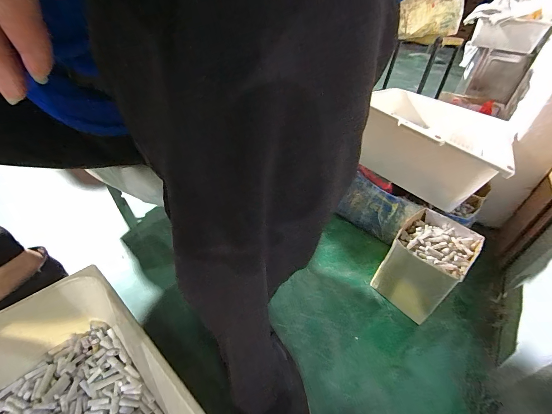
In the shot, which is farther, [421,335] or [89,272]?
[421,335]

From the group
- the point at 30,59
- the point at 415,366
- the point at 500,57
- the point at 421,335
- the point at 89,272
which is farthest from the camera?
the point at 500,57

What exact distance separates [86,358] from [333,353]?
1.117ft

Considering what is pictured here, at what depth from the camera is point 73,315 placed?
0.345m

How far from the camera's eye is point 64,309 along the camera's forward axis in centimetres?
33.9

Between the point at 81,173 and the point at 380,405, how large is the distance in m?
0.790

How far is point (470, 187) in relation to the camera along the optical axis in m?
0.420

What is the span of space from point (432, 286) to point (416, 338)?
0.330ft

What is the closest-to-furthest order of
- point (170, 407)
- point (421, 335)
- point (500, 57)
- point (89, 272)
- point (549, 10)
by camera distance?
point (170, 407) → point (89, 272) → point (421, 335) → point (549, 10) → point (500, 57)

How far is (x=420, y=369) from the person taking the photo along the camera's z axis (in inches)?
15.58

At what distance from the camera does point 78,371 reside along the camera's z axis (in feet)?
1.067

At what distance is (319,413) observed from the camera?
0.335m

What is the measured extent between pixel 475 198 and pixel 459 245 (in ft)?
0.642

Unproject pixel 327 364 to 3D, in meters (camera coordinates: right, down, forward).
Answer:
(0.076, 0.231, 0.384)

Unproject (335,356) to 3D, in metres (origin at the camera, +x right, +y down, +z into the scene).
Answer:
(0.090, 0.226, 0.396)

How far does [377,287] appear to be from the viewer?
1.577ft

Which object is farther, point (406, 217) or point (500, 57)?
point (500, 57)

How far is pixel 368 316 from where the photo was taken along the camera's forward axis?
17.91 inches

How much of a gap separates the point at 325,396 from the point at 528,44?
5.127ft

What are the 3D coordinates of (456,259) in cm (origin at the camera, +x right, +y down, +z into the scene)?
(28.4, 8.1, 41.0)

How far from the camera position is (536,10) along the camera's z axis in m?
1.052

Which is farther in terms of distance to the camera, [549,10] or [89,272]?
[549,10]

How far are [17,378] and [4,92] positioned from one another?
14.52 inches
